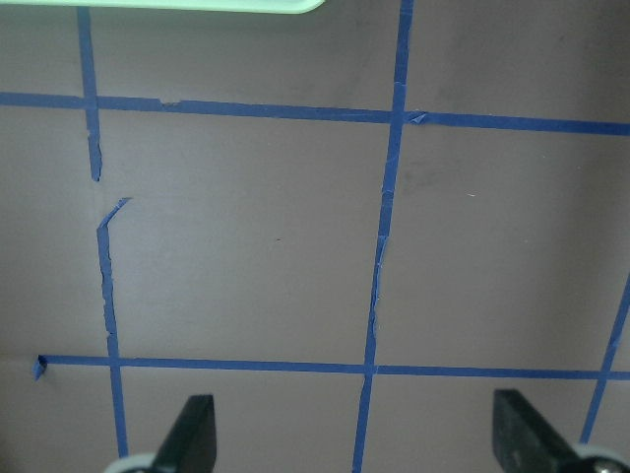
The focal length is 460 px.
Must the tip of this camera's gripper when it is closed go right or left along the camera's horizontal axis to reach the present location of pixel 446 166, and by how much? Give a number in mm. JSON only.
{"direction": "right", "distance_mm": 97}

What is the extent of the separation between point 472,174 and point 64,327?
0.392 metres

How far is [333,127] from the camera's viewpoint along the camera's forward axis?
37.1 cm

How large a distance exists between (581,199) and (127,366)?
44.1 cm

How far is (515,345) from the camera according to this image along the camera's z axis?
44.2cm

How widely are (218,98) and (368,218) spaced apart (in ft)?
0.520

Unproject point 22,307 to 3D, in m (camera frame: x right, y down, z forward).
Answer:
(-0.267, 0.063, 0.413)

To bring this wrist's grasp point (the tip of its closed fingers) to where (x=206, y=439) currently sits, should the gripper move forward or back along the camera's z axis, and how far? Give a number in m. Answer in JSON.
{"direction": "back", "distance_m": 0.027}

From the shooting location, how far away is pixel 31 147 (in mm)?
369

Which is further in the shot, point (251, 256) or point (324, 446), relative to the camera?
point (324, 446)

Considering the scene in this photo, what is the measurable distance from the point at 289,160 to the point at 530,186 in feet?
0.679

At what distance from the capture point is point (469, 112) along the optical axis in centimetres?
37.1

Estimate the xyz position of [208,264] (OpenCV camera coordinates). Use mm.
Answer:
(-96, 23, 406)

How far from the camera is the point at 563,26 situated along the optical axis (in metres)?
0.352

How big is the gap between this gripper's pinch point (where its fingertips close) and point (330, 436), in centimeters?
34.2

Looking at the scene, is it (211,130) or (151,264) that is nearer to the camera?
(211,130)

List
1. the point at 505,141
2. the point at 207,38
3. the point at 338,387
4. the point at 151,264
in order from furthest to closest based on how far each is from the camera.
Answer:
the point at 338,387 > the point at 151,264 > the point at 505,141 > the point at 207,38

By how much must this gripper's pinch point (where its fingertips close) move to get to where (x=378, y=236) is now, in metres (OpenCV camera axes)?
(0.042, -0.059, 0.242)

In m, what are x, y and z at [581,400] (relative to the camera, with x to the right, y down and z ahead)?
(0.271, 0.166, 0.465)

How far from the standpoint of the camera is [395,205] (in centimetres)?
39.4

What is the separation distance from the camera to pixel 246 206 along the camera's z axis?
39.0 cm

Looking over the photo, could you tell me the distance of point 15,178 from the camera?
37.6 cm

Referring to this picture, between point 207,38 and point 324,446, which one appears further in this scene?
point 324,446

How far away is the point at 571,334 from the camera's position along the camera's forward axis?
440 millimetres

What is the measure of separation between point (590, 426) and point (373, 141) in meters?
0.379

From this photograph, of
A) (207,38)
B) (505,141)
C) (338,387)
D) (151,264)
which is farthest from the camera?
(338,387)

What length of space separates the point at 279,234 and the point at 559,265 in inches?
10.11
